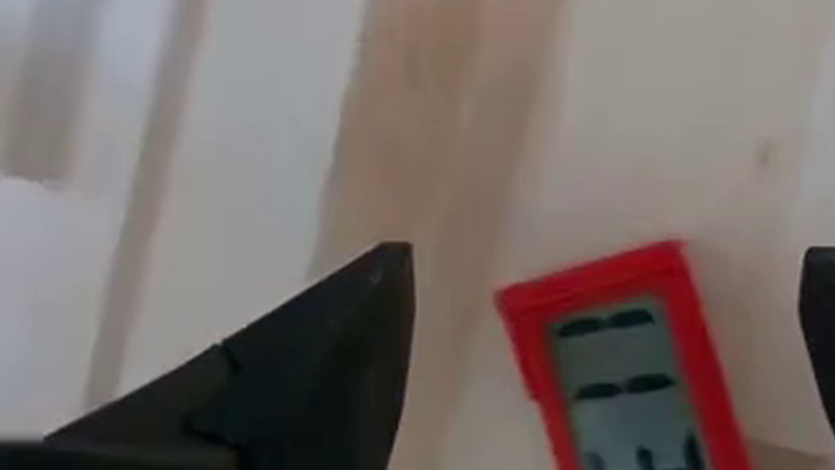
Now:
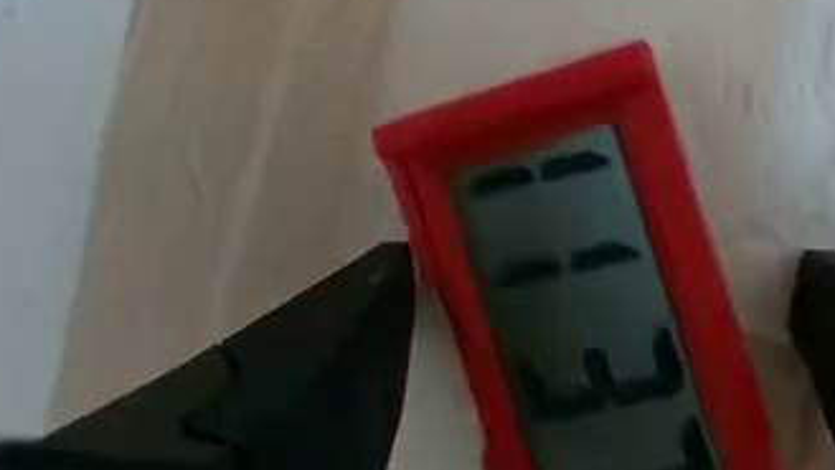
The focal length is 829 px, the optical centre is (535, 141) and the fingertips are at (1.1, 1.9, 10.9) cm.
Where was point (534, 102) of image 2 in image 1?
[603, 277]
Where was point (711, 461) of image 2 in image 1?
out of view
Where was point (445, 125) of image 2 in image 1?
[542, 290]
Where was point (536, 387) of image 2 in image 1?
out of view
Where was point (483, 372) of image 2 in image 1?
[566, 462]
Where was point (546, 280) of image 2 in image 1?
[610, 398]
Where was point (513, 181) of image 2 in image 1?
[586, 328]
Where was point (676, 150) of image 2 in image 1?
[699, 312]
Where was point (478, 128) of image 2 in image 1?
[565, 293]
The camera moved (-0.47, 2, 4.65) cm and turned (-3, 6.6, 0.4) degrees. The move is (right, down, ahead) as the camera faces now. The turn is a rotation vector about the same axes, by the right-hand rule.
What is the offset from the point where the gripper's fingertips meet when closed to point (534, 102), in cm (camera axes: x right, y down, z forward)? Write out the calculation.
Match in image 1: (603, 277)
Lens distortion: small
Without the rotation = (603, 277) rotated by (3, -6.6, -0.4) degrees = (508, 232)
Disparity in y = 232 - 102 = 130 px
Pixels from centre = 232 - 141 = 91 px
Depth = (focal length · move down - pixels from centre · move ahead) / disparity = (829 · 2 - 91 · 4.65) / 130 = (1658 - 423.15) / 130 = 1234.85 / 130 = 9.5 cm
Right of the camera = (x - centre x) · depth / focal length = (534 - 535) · 9.5 / 829 = 0.0 cm
Down from the camera = (y - centre y) · depth / focal length = (102 - 141) · 9.5 / 829 = -0.4 cm
Offset = (right, down, depth) - fingertips = (0.0, -0.4, 9.5) - (1.1, 1.9, 10.9) = (-1.1, -2.3, -1.4) cm
Between the fingers? no
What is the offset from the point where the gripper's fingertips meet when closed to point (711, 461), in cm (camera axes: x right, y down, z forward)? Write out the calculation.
Match in image 1: out of view, so can't triangulate
Estimated depth ≈ 9.5 cm
Right of the camera = (x - centre x) · depth / focal length = (711 - 535) · 9.5 / 829 = 2.0 cm
Down from the camera = (y - centre y) · depth / focal length = (461 - 141) · 9.5 / 829 = 3.7 cm
Offset = (right, down, depth) - fingertips = (2.0, 3.7, 9.5) - (1.1, 1.9, 10.9) = (0.9, 1.8, -1.4) cm
Between the fingers? maybe
